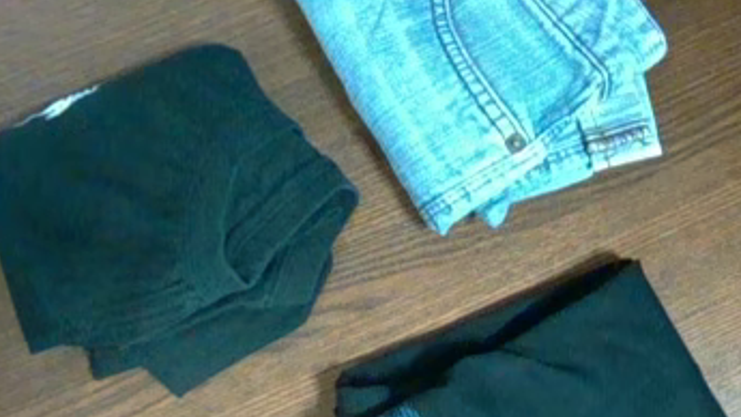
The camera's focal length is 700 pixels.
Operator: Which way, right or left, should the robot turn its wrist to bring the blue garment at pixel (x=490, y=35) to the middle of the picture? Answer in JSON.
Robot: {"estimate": "right"}
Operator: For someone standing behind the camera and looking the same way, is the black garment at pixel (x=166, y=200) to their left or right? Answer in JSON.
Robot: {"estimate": "left"}
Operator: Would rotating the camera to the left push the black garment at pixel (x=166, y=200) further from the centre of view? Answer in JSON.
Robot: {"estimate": "no"}
